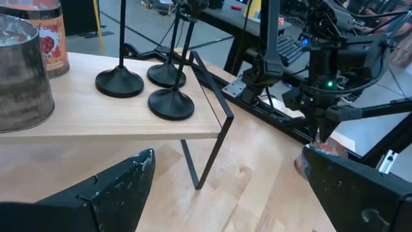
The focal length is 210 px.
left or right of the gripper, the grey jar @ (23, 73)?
left
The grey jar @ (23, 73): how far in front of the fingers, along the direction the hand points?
0.089 metres
